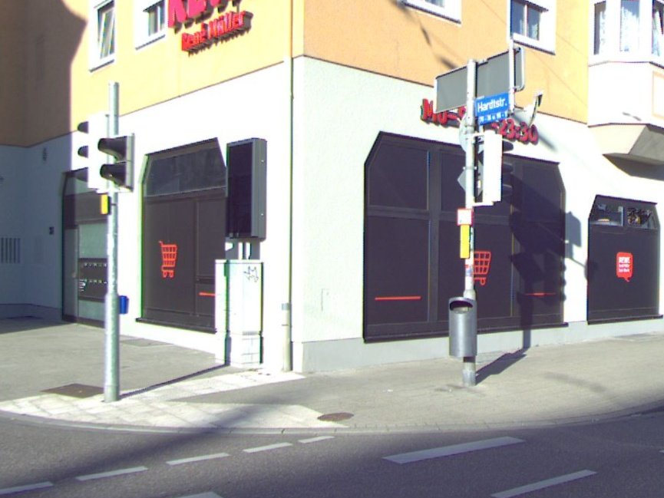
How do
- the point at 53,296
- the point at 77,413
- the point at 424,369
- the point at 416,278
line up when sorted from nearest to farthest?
the point at 77,413
the point at 424,369
the point at 416,278
the point at 53,296

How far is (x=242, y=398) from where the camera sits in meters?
8.66

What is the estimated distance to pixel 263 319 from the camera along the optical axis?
11019mm

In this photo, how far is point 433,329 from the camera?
1163 centimetres

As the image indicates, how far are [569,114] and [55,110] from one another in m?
11.3

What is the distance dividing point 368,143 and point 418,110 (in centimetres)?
114

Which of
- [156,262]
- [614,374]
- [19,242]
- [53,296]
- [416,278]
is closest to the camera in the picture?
[614,374]

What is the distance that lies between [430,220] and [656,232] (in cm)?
699

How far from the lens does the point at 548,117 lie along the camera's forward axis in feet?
44.3

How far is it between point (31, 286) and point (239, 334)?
10423 mm

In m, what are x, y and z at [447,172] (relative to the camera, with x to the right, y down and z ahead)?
(1.84, -1.17, 11.98)

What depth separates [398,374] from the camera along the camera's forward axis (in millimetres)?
10006

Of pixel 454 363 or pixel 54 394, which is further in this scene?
pixel 454 363

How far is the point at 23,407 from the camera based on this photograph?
8.74 m

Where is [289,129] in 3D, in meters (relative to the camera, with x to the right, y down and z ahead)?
(-0.54, -1.53, 10.38)

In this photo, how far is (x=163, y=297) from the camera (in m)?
13.8

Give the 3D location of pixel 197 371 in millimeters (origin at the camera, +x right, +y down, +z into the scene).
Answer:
(-1760, 1575, 10455)

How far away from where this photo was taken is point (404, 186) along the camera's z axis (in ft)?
37.4

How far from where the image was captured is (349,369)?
10463mm

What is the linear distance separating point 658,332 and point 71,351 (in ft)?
35.7

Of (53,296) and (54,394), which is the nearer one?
(54,394)

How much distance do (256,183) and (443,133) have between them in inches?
121

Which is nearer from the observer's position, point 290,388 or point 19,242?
point 290,388
